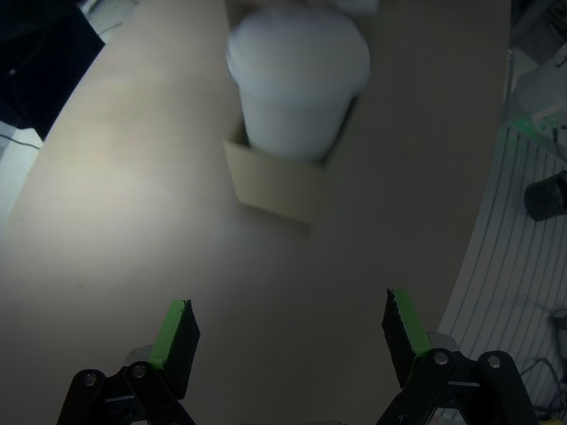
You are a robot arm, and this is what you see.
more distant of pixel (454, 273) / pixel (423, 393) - pixel (454, 273)
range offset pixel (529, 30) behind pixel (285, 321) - 147.5 centimeters
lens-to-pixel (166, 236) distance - 38.5 centimeters
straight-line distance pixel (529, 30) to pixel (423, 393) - 299.6 centimeters
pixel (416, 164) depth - 41.1 centimeters
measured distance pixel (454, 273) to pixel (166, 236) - 36.3 centimeters
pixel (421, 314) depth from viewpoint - 37.6 centimeters
